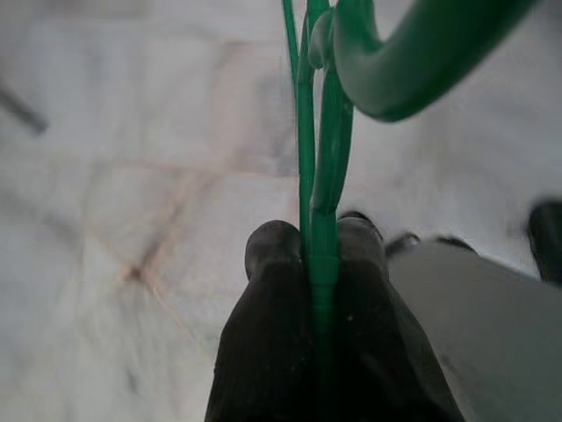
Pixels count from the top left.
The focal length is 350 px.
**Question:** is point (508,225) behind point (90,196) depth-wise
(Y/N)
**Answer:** N.

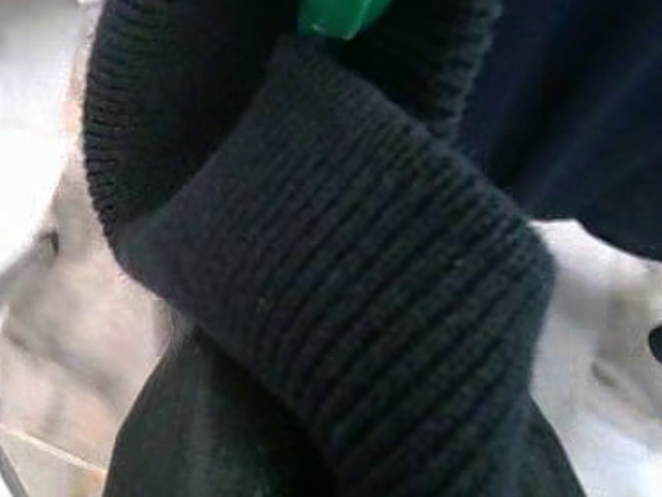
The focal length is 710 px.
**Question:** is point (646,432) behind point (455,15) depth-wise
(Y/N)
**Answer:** Y.

